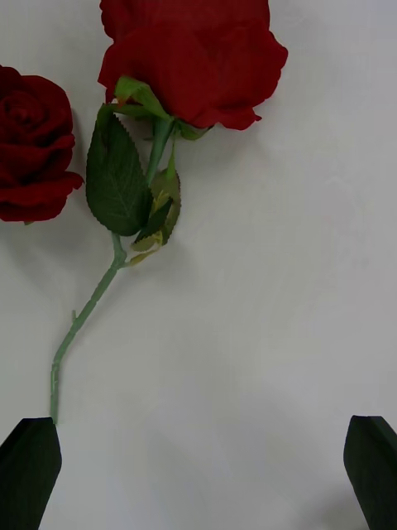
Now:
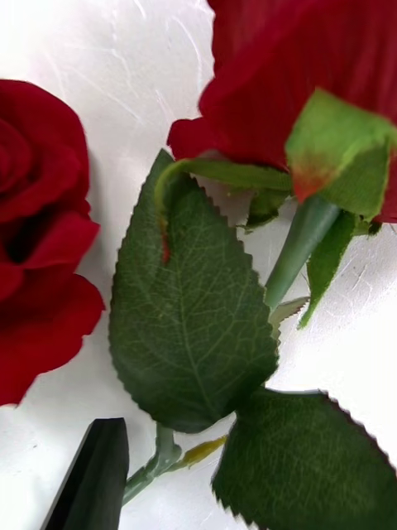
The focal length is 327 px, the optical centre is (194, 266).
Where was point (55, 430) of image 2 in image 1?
[69, 263]
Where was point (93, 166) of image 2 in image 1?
[74, 117]
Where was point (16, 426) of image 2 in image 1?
[49, 263]
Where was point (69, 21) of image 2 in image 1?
[55, 41]
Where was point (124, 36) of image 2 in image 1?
[82, 47]
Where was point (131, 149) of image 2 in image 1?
[92, 106]
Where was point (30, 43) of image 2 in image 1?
[36, 55]
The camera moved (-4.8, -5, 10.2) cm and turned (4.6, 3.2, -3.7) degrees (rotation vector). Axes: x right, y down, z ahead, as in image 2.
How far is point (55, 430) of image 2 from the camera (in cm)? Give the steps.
Match in image 1: (69, 263)
Lens distortion: small
Corrected for the turn = (69, 263) rotated by (-4.6, -3.2, 3.7) degrees = (47, 281)
Disparity in y = 281 − 430 = -149 px
Pixels from centre = 281 − 266 = 15 px
Depth = (focal length × move down − pixels from centre × move ahead) / disparity = (327 × (-5) − 15 × 10.2) / (-149) = (-1635 − 153) / (-149) = -1788 / (-149) = 12.0 cm
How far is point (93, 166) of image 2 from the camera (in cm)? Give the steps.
Match in image 1: (74, 117)
Lens distortion: small
Corrected for the turn = (74, 117) rotated by (-4.6, -3.2, 3.7) degrees = (66, 137)
Disparity in y = 137 − 166 = -29 px
Pixels from centre = 137 − 266 = -129 px
Depth = (focal length × move down − pixels from centre × move ahead) / disparity = (327 × (-5) − (-129) × 10.2) / (-29) = (-1635 − (-1315.8)) / (-29) = -319.2 / (-29) = 11.0 cm
